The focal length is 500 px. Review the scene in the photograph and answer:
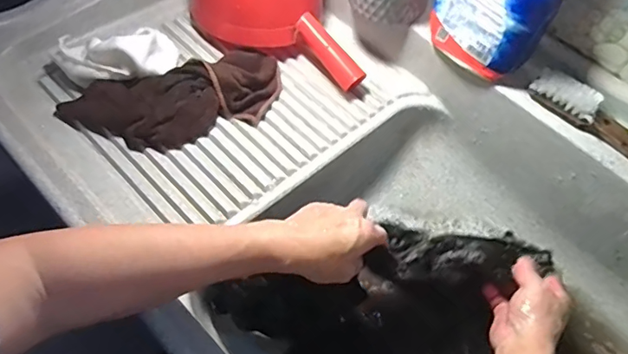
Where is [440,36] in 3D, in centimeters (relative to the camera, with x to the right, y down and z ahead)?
(15.5, -17.1, 62.9)

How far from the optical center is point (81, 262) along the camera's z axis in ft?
1.172

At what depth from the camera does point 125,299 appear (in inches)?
14.93

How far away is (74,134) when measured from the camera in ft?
1.895

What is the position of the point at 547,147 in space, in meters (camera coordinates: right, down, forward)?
(0.282, -0.034, 0.615)

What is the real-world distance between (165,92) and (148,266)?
28.2cm

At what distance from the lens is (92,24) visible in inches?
25.82

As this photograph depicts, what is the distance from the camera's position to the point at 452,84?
680 mm

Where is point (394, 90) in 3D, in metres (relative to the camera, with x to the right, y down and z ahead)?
(0.113, -0.120, 0.714)

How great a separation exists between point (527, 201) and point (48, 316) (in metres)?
0.589

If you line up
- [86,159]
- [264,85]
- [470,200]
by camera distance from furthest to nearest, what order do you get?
[470,200] > [264,85] > [86,159]

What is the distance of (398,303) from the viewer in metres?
0.586

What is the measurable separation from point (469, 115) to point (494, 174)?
0.097m

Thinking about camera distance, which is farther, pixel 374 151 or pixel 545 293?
pixel 374 151

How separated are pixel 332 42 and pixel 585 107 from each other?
31.1 centimetres

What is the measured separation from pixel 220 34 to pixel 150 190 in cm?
24.3

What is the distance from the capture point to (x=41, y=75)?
61.0 centimetres

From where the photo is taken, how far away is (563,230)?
661mm

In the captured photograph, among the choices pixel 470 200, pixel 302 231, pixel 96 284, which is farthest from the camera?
pixel 470 200

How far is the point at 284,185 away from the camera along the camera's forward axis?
0.583 meters

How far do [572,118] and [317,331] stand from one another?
0.385m

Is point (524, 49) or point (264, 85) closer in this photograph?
point (524, 49)

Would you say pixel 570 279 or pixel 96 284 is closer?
pixel 96 284
